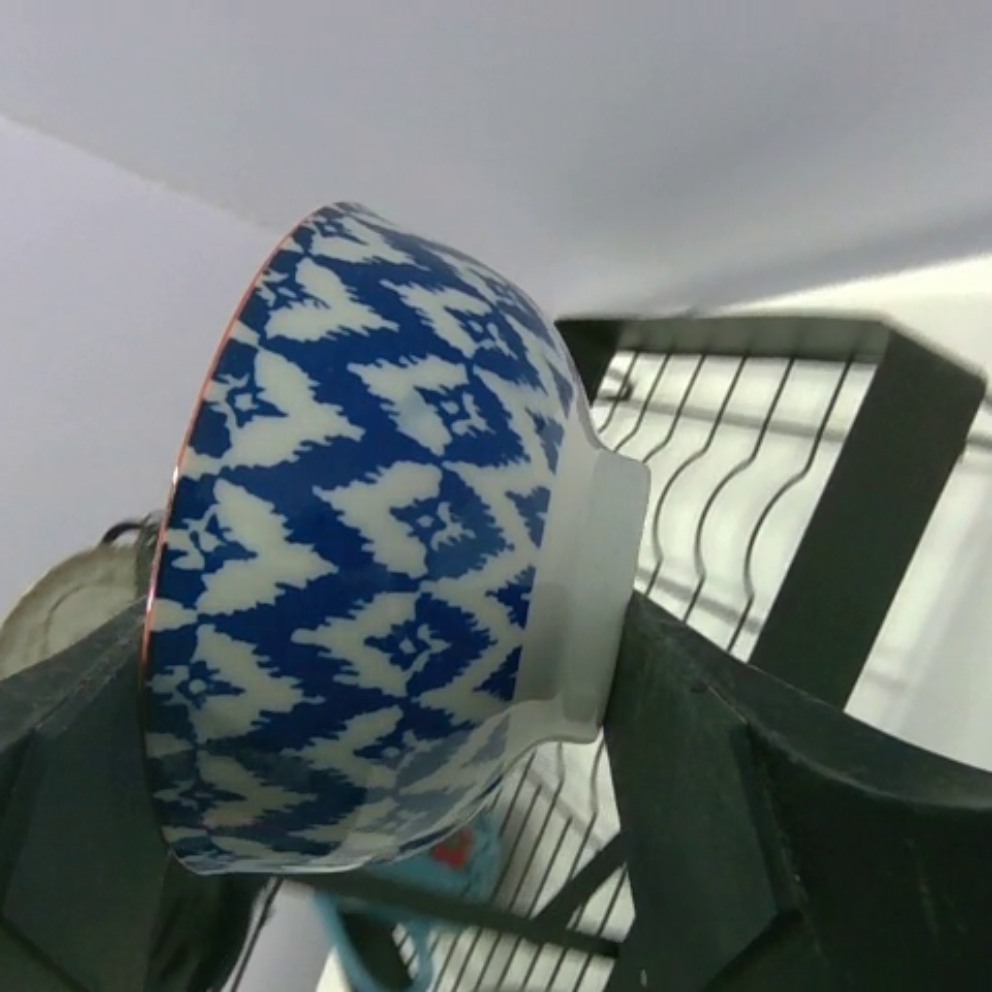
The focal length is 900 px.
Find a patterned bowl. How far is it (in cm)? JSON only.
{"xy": [399, 538], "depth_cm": 11.0}
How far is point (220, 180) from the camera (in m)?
0.64
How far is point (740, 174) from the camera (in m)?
0.40
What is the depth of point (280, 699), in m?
0.11
